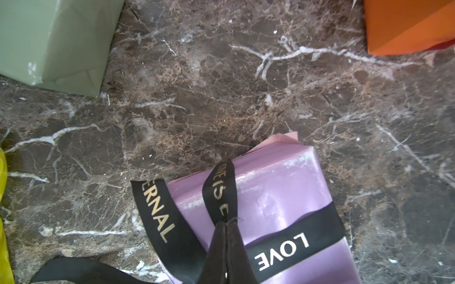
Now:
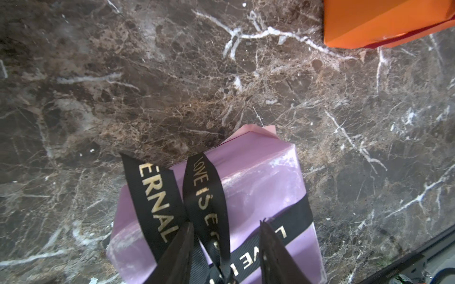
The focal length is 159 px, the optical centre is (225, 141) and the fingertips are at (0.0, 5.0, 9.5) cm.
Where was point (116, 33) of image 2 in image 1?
[173, 69]
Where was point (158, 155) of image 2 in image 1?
[196, 163]
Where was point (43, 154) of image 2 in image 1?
[121, 156]
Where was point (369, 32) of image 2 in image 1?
[431, 31]
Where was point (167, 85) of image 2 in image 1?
[207, 105]
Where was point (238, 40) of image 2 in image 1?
[269, 62]
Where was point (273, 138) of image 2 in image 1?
[294, 144]
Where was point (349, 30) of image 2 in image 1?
[400, 34]
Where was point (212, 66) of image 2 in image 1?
[244, 87]
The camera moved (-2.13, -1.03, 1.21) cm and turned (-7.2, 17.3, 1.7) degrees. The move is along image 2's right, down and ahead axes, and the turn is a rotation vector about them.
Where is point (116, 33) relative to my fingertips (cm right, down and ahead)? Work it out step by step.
Match in image 1: (173, 69)
Lens distortion: small
Without the rotation = (173, 69) rotated by (7.2, -17.3, -1.7) degrees = (102, 30)
Shift in x = 102 - 116 = -14 px
Pixels from centre = 102 - 225 = -123 px
Depth = (focal length × move right - pixels from centre × move ahead) / shift = (159 × (-2.13) - (-123) × 1.21) / (-14) = (-338.67 - (-148.83)) / (-14) = -189.84 / (-14) = 13.6 cm
Right of the camera ≈ -9.3 cm
Down from the camera ≈ -8.7 cm
From the fingertips = (right, down, depth) - fingertips = (-9.3, -8.7, 13.6) - (0.0, 5.0, 9.5) = (-9.3, -13.7, 4.1) cm
Between the fingers? no
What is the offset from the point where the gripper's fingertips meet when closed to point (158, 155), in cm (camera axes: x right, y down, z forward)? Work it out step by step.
Match in image 1: (196, 163)
Lens distortion: small
Without the rotation = (196, 163) rotated by (7.2, -17.3, -1.7) degrees = (143, 146)
Shift in x = 143 - 158 = -15 px
Pixels from centre = 143 - 225 = -82 px
Depth = (focal length × move right - pixels from centre × move ahead) / shift = (159 × (-2.13) - (-82) × 1.21) / (-15) = (-338.67 - (-99.22)) / (-15) = -239.45 / (-15) = 16.0 cm
Right of the camera = (x - centre x) × depth / focal length = (158 - 225) × 16.0 / 159 = -6.7 cm
Down from the camera = (y - centre y) × depth / focal length = (155 - 141) × 16.0 / 159 = 1.4 cm
From the fingertips = (right, down, depth) - fingertips = (-6.7, 1.4, 16.0) - (0.0, 5.0, 9.5) = (-6.7, -3.6, 6.5) cm
Between the fingers? no
